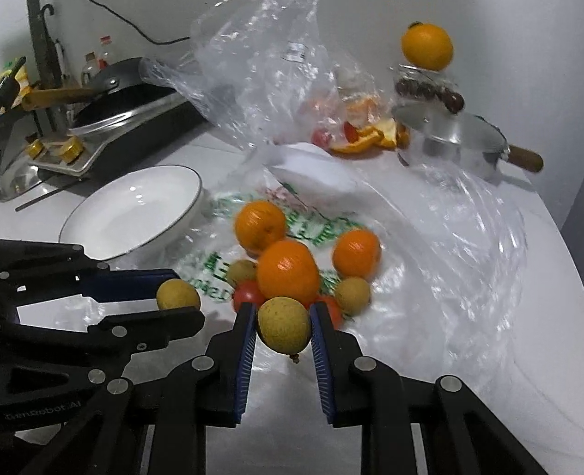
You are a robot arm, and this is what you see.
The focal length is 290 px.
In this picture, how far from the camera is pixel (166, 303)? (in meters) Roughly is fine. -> Approximately 0.14 meters
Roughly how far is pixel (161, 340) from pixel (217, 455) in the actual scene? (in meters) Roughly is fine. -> Approximately 0.08 meters
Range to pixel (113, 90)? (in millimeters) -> Approximately 431 millimeters
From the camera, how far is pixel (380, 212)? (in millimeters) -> Approximately 231 millimeters
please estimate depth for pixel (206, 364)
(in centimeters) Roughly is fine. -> Approximately 8 centimeters
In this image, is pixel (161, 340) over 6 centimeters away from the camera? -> Yes
